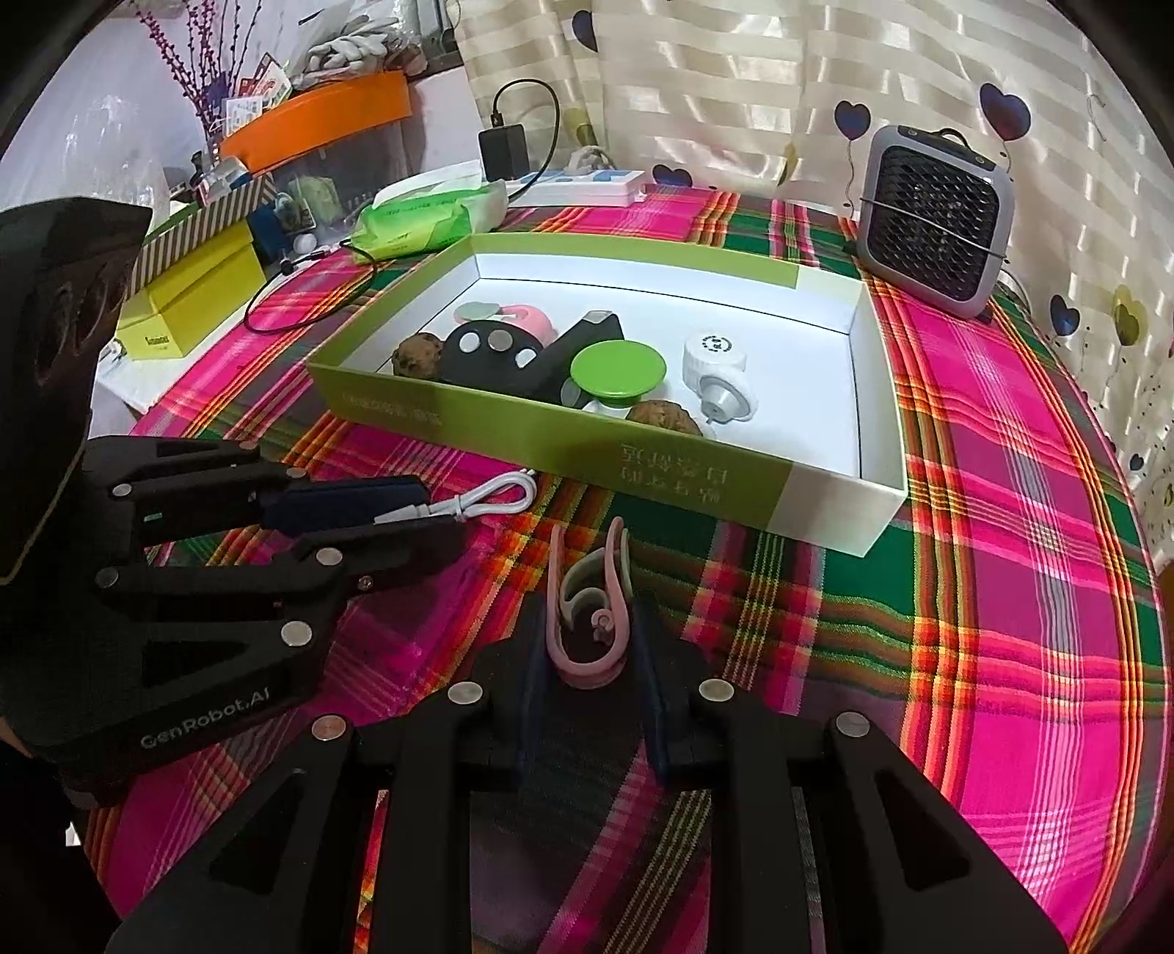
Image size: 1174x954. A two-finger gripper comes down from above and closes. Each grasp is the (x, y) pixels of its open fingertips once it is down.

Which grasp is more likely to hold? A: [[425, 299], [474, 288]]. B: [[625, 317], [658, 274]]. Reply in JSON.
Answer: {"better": "B", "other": "off_balance"}

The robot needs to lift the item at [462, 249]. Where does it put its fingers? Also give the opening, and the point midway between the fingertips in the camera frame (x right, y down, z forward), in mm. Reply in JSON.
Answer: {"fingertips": [[817, 443], [920, 501]], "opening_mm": 47, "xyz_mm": [106, -7, 144]}

